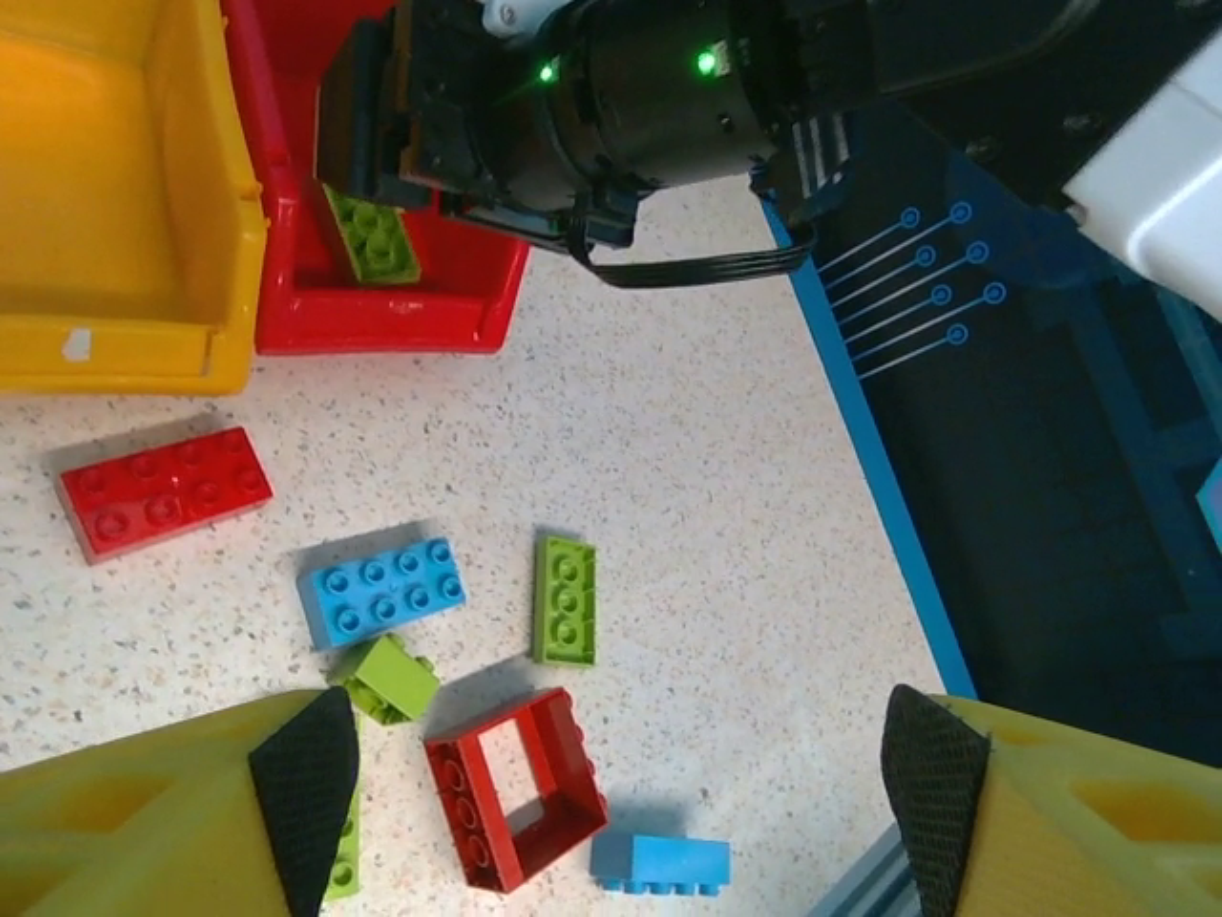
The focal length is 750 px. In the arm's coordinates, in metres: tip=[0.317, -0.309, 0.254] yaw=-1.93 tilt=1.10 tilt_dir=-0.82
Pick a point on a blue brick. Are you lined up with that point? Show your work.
Blue brick: pixel (354, 600)
Where the gripper would land if lowered vertically: (174, 779)
Error right in the picture ≈ 0.047 m
Error up in the picture ≈ 0.069 m
Picture right, in the arm's axes = (cos(yaw), sin(yaw)) = (cos(-1.93), sin(-1.93)) = (-0.352, -0.936)
Picture up, in the arm's axes = (-sin(yaw), cos(yaw)) = (0.936, -0.352)
Move = error right × picture right + error up × picture up = 0.047 × (-0.352, -0.936) + 0.069 × (0.936, -0.352) = (0.048, -0.068) m
New position = tip + move = (0.317, -0.309) + (0.048, -0.068) = (0.365, -0.377) m
Distance to move = √(0.048² + (-0.068)²) = 0.083 m
Lined up (within 0.02 m)? 0.083 ≥ 0.02, so no
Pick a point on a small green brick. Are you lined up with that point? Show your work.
Small green brick: pixel (566, 562)
Where the gripper would land if lowered vertically: (174, 779)
Error right in the picture ≈ 0.156 m
Error up in the picture ≈ 0.110 m
Picture right, in the arm's axes = (cos(yaw), sin(yaw)) = (cos(-1.93), sin(-1.93)) = (-0.352, -0.936)
Picture up, in the arm's axes = (-sin(yaw), cos(yaw)) = (0.936, -0.352)
Move = error right × picture right + error up × picture up = 0.156 × (-0.352, -0.936) + 0.110 × (0.936, -0.352) = (0.048, -0.185) m
New position = tip + move = (0.317, -0.309) + (0.048, -0.185) = (0.365, -0.494) m
Distance to move = √(0.048² + (-0.185)²) = 0.191 m
Lined up (within 0.02 m)? 0.191 ≥ 0.02, so no
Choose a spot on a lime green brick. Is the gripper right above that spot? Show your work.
Lime green brick: pixel (379, 253)
Where the gripper would land if lowered vertically: (174, 779)
Error right in the picture ≈ 0.028 m
Error up in the picture ≈ 0.237 m
Picture right, in the arm's axes = (cos(yaw), sin(yaw)) = (cos(-1.93), sin(-1.93)) = (-0.352, -0.936)
Picture up, in the arm's axes = (-sin(yaw), cos(yaw)) = (0.936, -0.352)
Move = error right × picture right + error up × picture up = 0.028 × (-0.352, -0.936) + 0.237 × (0.936, -0.352) = (0.212, -0.110) m
New position = tip + move = (0.317, -0.309) + (0.212, -0.110) = (0.529, -0.419) m
Distance to move = √(0.212² + (-0.110)²) = 0.239 m
Lined up (within 0.02 m)? 0.239 ≥ 0.02, so no
